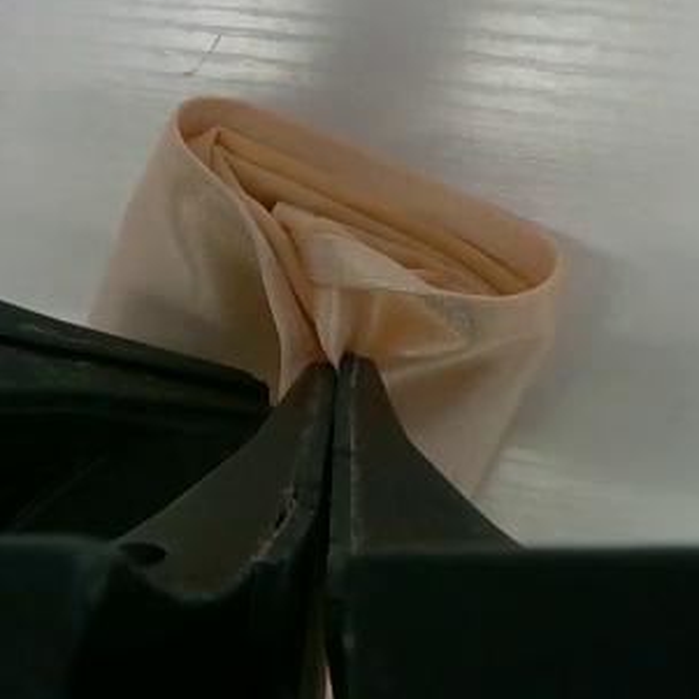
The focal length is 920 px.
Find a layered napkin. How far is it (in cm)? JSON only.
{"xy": [279, 251], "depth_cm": 15.7}
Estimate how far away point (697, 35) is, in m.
0.156
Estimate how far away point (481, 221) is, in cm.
17.1
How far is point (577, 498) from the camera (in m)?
0.177
